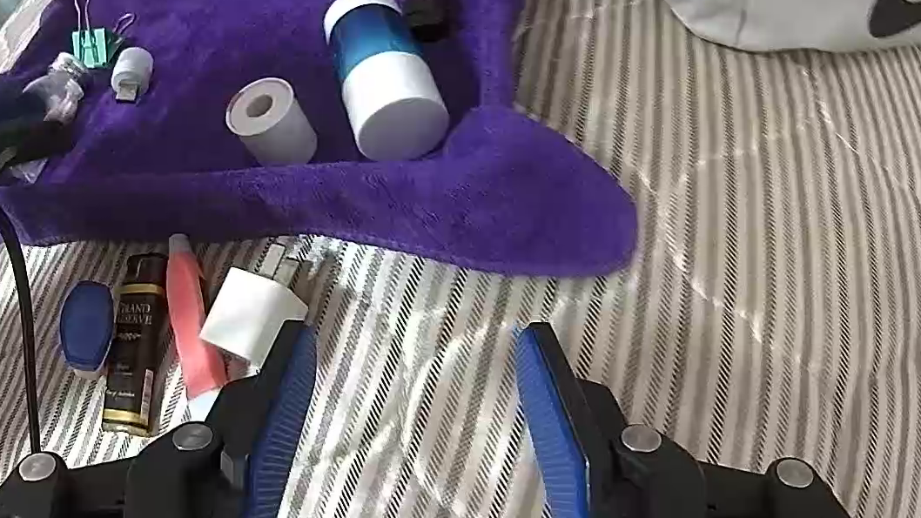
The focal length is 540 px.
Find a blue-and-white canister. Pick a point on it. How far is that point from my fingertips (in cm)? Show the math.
Where the fingertips would meet: at (421, 345), depth ≈ 12.9 cm
Blue-and-white canister: at (383, 74), depth ≈ 19.2 cm
Ahead = object depth − fingertip depth = 19.2 − 12.9 = 6.3 cm
Right of the fingertips ≈ -1.3 cm
Down from the fingertips ≈ -8.2 cm
Straight-line distance = √(ahead² + right² + down²) = √(6.3² + (-1.3)² + (-8.2)²) = 10.4 cm
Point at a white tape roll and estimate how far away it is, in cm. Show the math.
Position in the image: (272, 118)
Opposite edges: (242, 142), (302, 110)
Apparent size = √((302 − 242)² + (142 − 110)²) = 68 px
Real size ≈ 2.7 cm
Distance from the camera = focal length × real size ÷ apparent size = 540 × 2.7 ÷ 68 = 21.4 cm
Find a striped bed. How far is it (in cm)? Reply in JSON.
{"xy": [796, 259], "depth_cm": 15.9}
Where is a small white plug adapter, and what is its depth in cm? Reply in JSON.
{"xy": [131, 70], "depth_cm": 26.5}
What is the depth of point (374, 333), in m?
0.183
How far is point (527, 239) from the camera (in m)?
0.173
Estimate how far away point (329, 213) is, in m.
0.187
